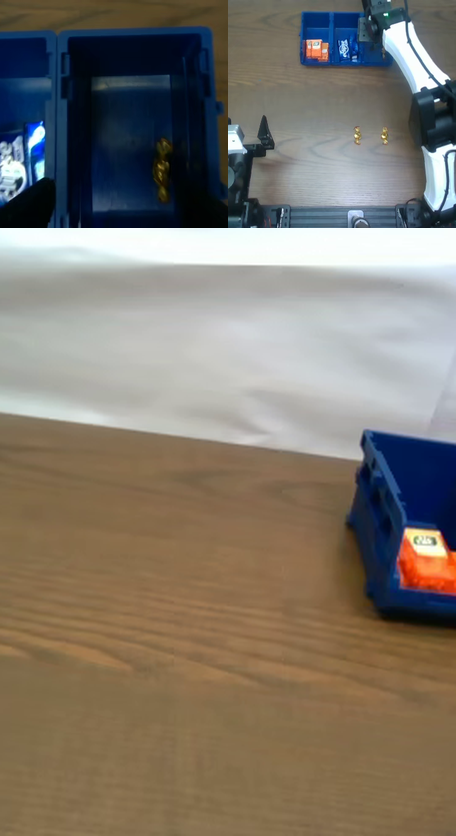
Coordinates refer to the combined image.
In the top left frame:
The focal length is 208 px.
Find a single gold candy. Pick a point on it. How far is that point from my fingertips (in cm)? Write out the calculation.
Where the fingertips would meet: pixel (119, 179), depth ≈ 9.9 cm
Single gold candy: pixel (161, 170), depth ≈ 18.8 cm
Ahead = object depth − fingertip depth = 18.8 − 9.9 = 8.9 cm
Right of the fingertips ≈ 3.8 cm
Down from the fingertips ≈ 1.9 cm
Straight-line distance = √(ahead² + right² + down²) = √(8.9² + 3.8² + 1.9²) = 9.9 cm
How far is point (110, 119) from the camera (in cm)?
21.2
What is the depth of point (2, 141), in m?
0.18
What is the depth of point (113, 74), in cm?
21.1
